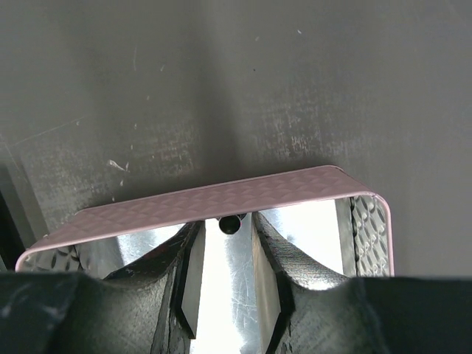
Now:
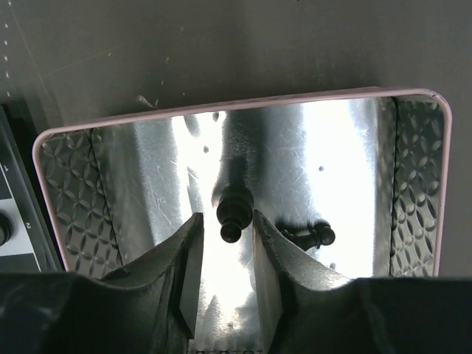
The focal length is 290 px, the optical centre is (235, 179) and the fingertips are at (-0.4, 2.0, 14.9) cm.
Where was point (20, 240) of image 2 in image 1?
out of view
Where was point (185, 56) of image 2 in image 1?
[152, 122]
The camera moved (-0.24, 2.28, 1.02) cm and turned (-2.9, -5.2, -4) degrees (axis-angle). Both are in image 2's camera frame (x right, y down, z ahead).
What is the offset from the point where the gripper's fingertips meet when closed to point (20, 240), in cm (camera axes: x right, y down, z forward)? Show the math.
Same point in image 1: out of view, so can't triangulate
Depth ≈ 17.2 cm
Right of the camera ≈ -13.0 cm
Down from the camera ≈ 3.7 cm
From the fingertips = (right, down, depth) - fingertips = (-13.0, 3.7, 17.2) - (-0.4, 2.0, 14.9) = (-12.6, 1.7, 2.3) cm
Between the fingers? no
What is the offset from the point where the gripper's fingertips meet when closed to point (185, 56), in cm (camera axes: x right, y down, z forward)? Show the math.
Same point in image 1: (152, 122)
Lens distortion: small
Without the rotation = (152, 122) rotated by (2.9, 5.2, 4) degrees = (184, 103)
Disparity in y = 103 - 56 = 47 px
Pixels from centre = 103 - 179 = -76 px
Depth = (focal length × move down - pixels from centre × move ahead) / disparity = (290 × 2.28 - (-76) × 1.02) / 47 = (661.2 - (-77.52)) / 47 = 738.72 / 47 = 15.7 cm
Right of the camera = (x - centre x) × depth / focal length = (185 - 235) × 15.7 / 290 = -2.7 cm
Down from the camera = (y - centre y) × depth / focal length = (56 - 179) × 15.7 / 290 = -6.7 cm
From the fingertips = (right, down, depth) - fingertips = (-2.7, -6.7, 15.7) - (-0.4, 2.0, 14.9) = (-2.3, -8.7, 0.8) cm
Between the fingers? no
